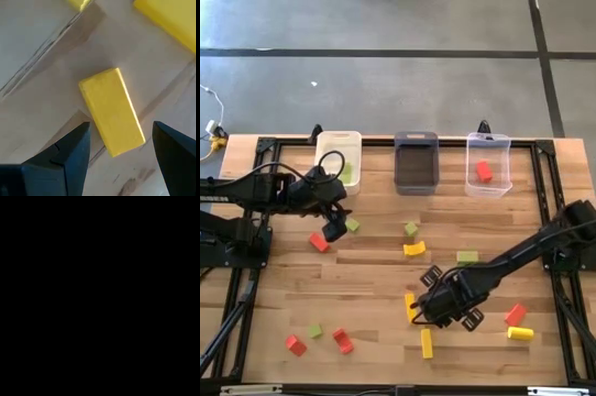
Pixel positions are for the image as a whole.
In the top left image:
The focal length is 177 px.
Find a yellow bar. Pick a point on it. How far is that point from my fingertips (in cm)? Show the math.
Where the fingertips would meet: pixel (124, 128), depth: about 10.9 cm
Yellow bar: pixel (111, 111), depth: about 12.3 cm
Ahead = object depth - fingertip depth = 12.3 - 10.9 = 1.4 cm
Right of the fingertips: about -0.7 cm
Down from the fingertips: about -1.0 cm
Straight-line distance = sqrt(ahead^2 + right^2 + down^2) = sqrt(1.4^2 + (-0.7)^2 + (-1.0)^2) = 1.9 cm
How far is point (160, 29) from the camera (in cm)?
13.0
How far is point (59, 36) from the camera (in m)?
0.123
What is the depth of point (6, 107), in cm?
13.0
